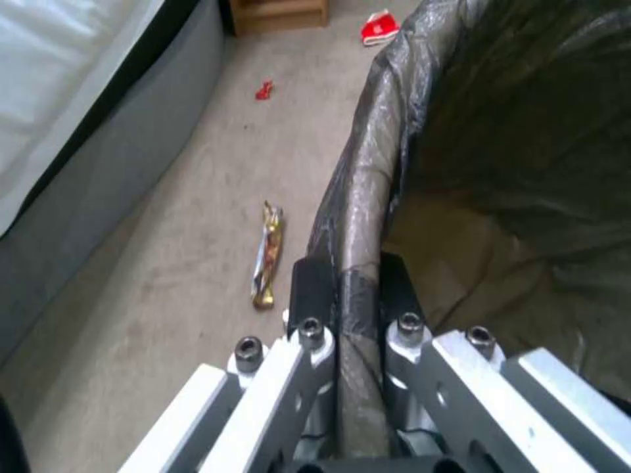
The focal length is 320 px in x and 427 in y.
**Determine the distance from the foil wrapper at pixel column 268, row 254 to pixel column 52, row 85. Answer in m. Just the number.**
0.400

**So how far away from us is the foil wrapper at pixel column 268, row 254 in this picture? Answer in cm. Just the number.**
62.7

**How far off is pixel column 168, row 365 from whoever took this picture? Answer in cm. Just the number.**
54.0

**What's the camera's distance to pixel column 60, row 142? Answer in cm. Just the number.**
53.3

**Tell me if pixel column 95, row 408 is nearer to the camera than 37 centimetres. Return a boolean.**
False

